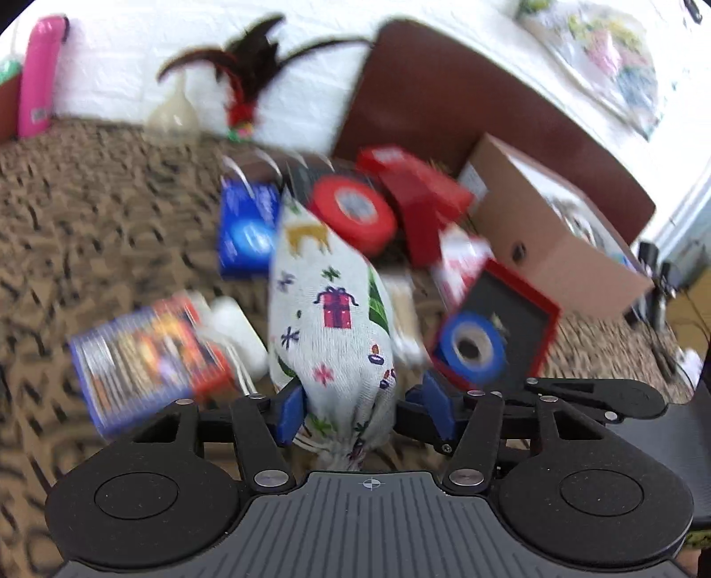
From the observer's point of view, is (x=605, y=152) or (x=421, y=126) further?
(x=605, y=152)

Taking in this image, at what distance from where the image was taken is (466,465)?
0.208 feet

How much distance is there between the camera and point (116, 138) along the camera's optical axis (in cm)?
31.1

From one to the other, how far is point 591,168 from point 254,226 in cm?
67.1

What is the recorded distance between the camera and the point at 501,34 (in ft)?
1.197

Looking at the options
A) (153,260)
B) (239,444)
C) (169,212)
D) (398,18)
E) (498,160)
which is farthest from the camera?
(498,160)

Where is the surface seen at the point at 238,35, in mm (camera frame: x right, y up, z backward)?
(-179, 366, -322)

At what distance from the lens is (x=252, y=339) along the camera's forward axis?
0.197 metres

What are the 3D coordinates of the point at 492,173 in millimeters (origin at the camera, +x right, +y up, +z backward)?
(188, 194, -453)

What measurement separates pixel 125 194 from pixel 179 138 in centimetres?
14.9

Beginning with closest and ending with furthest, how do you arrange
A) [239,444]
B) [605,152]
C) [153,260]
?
[239,444]
[153,260]
[605,152]

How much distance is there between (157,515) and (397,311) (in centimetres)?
23.4

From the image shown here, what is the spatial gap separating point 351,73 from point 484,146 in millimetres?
239

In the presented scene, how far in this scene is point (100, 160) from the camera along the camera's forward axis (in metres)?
0.269

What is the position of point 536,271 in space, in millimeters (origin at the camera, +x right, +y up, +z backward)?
(200, 36, -360)

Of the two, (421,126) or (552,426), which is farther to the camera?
(421,126)

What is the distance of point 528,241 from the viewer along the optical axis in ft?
1.226

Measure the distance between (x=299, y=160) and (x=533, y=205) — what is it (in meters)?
0.288

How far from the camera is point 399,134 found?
18.70 inches

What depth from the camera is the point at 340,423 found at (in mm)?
119

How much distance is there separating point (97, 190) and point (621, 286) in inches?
27.26

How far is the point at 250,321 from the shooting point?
0.740ft

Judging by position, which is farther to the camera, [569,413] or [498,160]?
[498,160]
